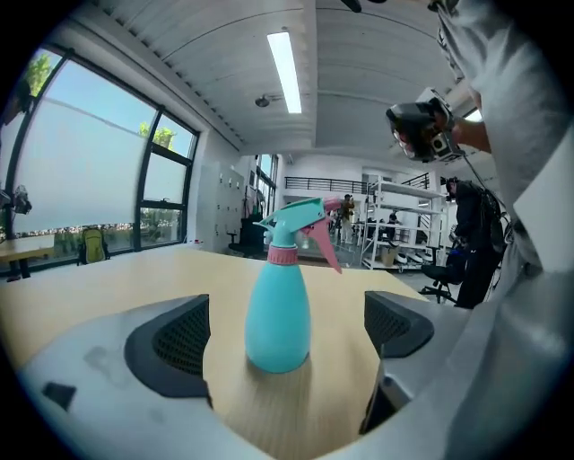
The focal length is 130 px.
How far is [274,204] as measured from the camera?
5208 millimetres

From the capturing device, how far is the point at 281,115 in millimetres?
2169

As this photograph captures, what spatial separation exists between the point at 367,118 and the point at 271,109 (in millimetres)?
1785

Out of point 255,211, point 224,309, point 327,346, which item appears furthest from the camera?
point 255,211

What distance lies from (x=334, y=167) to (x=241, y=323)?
221.49 inches

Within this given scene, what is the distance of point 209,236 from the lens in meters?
2.20

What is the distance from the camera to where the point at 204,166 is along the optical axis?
7.137 ft

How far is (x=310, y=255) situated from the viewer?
304.5 cm

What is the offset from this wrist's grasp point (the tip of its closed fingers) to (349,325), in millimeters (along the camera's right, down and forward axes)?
(96, 115, 91)

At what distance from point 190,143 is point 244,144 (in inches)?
61.12

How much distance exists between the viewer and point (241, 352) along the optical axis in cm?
14.4

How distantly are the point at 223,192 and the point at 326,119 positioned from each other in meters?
2.45

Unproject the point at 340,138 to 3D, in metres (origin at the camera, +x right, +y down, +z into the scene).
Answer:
(1.165, -2.168, 2.729)

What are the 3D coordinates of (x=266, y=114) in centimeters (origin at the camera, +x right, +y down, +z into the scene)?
(-46.7, -227.2, 214.9)

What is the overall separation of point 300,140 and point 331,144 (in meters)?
0.76

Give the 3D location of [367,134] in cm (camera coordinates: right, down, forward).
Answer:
(165.8, -209.7, 234.5)

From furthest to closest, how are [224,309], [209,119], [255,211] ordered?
[255,211]
[209,119]
[224,309]

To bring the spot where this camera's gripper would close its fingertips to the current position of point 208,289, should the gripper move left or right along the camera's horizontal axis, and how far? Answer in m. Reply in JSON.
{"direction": "left", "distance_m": 0.210}

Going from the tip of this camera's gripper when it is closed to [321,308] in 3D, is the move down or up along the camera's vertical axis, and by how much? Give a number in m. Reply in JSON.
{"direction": "down", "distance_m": 0.108}

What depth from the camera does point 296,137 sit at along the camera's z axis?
9.612 feet

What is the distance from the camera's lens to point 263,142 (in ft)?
10.52

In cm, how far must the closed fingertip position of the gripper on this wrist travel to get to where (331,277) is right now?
33.7

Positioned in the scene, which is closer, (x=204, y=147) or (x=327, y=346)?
(x=327, y=346)

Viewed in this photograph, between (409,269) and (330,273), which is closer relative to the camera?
(330,273)

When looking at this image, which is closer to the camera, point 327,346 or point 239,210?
point 327,346

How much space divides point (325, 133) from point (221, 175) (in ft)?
7.85

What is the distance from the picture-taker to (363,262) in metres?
2.78
